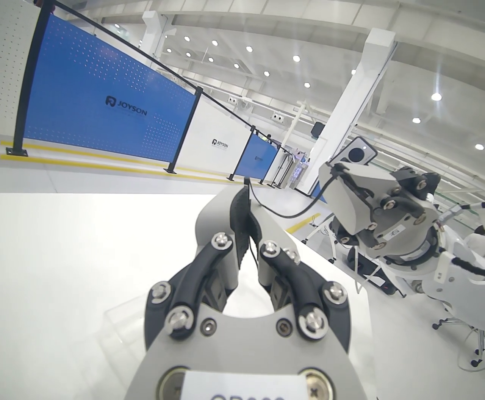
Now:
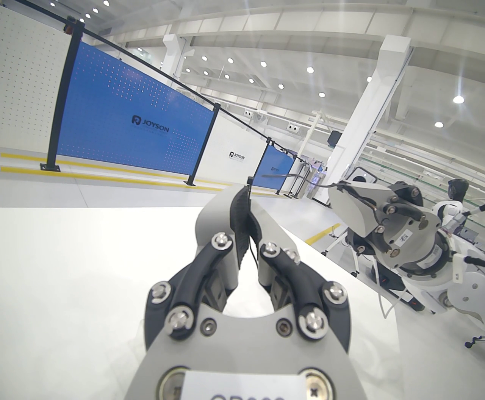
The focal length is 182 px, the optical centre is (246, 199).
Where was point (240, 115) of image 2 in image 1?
[224, 101]
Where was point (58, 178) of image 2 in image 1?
[26, 163]
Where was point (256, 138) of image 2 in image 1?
[241, 126]
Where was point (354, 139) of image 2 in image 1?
[336, 132]
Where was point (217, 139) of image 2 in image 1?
[200, 126]
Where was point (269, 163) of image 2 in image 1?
[253, 153]
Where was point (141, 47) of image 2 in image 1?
[119, 24]
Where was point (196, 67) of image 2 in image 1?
[177, 48]
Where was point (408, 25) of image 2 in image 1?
[394, 19]
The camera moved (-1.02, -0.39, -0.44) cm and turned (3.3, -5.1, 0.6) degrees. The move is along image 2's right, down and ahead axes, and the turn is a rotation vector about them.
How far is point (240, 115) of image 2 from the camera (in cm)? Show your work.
Same point in image 1: (224, 101)
Lens distortion: small
Without the rotation = (224, 101) rotated by (-3.3, 5.1, -0.6) degrees = (240, 115)
Shift in x = 240 − 240 = 0 px, too small to triangulate
Estimated depth ≈ 581.4 cm
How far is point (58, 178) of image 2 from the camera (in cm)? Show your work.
Same point in image 1: (26, 163)
Lens distortion: too large to triangulate
Estimated depth ≈ 147.2 cm
